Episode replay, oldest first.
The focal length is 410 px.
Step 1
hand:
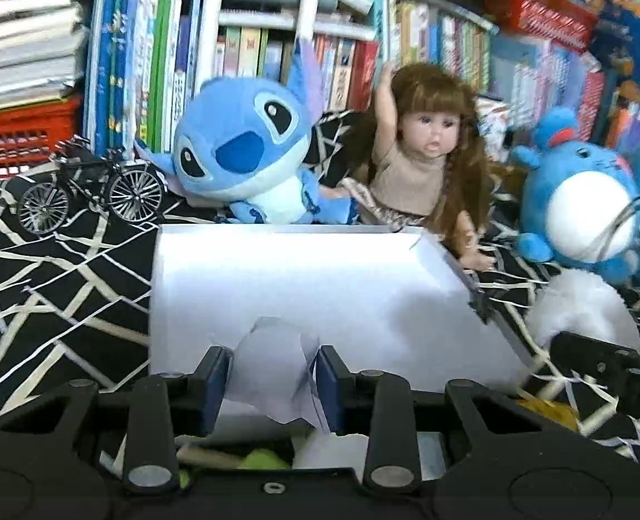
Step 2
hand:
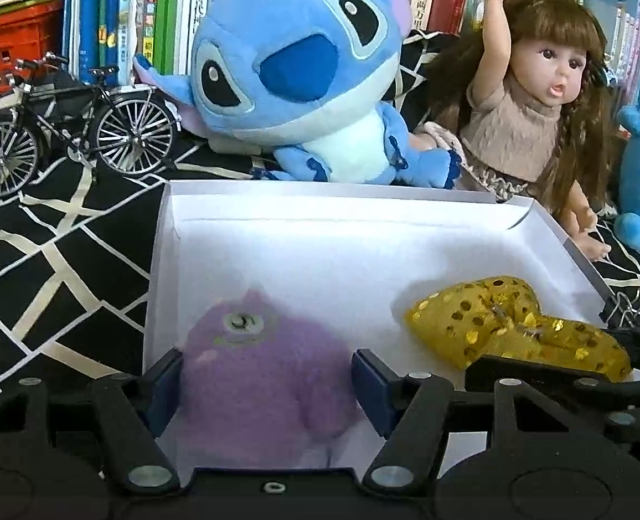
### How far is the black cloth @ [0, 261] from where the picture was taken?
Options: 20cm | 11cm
20cm

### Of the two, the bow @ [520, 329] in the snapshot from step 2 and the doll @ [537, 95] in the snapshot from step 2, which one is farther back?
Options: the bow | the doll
the doll

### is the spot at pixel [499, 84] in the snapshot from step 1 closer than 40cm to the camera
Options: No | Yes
No

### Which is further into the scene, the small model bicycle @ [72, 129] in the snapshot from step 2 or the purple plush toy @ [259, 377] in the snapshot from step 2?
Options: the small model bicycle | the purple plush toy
the small model bicycle

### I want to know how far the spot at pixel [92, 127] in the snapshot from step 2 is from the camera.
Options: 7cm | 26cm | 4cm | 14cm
26cm

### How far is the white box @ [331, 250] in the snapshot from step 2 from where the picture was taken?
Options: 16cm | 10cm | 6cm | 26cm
26cm

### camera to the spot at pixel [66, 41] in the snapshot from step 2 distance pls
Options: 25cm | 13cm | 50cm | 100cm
25cm

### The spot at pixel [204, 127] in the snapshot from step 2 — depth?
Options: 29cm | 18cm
29cm

